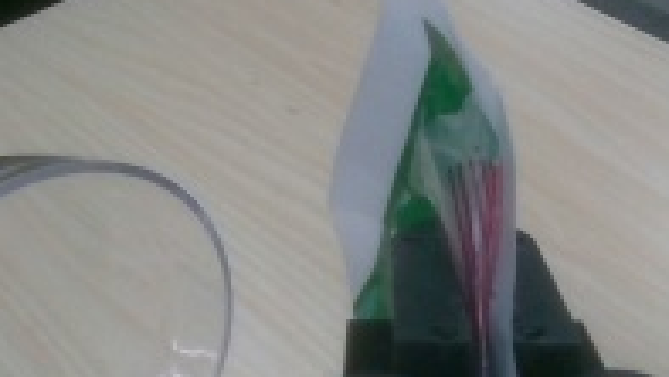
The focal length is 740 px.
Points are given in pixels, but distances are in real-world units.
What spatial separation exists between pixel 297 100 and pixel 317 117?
0.02 m

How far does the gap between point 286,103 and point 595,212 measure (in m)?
0.17

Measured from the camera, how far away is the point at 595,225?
340mm

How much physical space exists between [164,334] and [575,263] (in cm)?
18.2

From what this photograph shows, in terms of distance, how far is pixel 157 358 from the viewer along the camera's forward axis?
11.86 inches

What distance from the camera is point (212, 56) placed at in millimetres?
441

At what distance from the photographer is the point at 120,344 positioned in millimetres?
306

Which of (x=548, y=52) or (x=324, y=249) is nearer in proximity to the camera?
(x=324, y=249)

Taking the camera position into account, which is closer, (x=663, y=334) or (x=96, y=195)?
(x=663, y=334)

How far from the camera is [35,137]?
0.40 meters

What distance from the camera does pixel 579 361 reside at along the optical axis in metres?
0.08

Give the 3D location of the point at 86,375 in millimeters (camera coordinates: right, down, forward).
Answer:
(-98, 74, 296)

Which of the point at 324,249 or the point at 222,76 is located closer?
the point at 324,249

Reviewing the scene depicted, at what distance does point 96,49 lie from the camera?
44.9 centimetres

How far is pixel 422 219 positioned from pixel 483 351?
34mm

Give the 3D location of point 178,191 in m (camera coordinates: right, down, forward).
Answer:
(-0.075, 0.002, 0.364)

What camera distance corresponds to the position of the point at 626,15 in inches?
62.75

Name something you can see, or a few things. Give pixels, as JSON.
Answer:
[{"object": "clear round plastic container", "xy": [11, 368]}]
